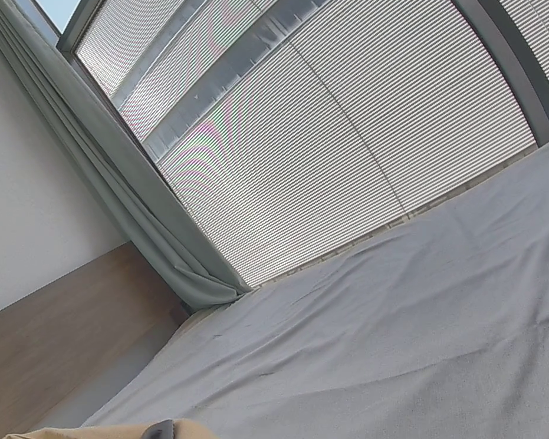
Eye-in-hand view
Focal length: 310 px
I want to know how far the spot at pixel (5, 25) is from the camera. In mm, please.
About 1157 mm
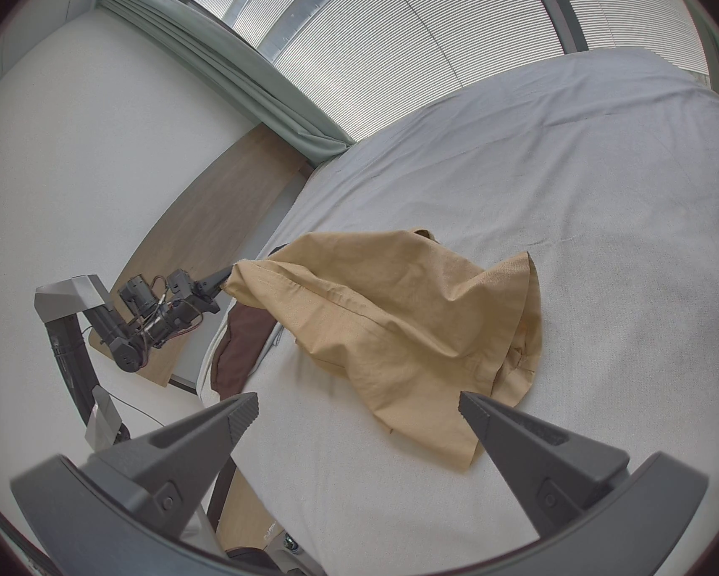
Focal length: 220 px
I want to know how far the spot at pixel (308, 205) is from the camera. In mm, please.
About 903 mm
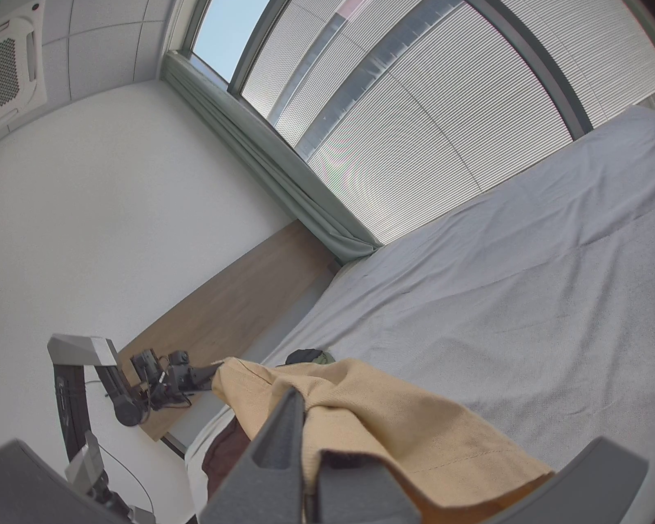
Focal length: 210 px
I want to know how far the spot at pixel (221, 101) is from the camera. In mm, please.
About 1188 mm
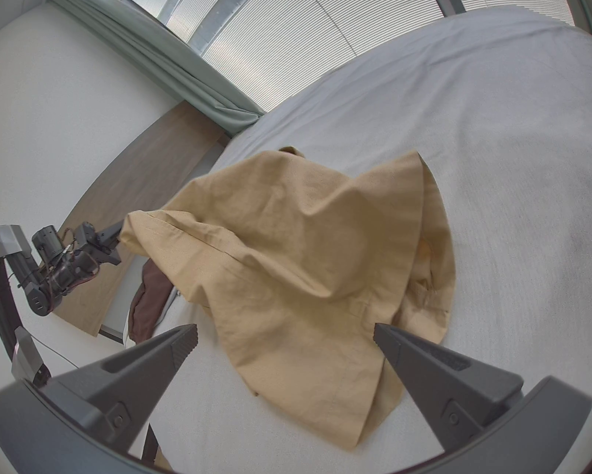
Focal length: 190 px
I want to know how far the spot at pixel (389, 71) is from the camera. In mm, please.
About 353 mm
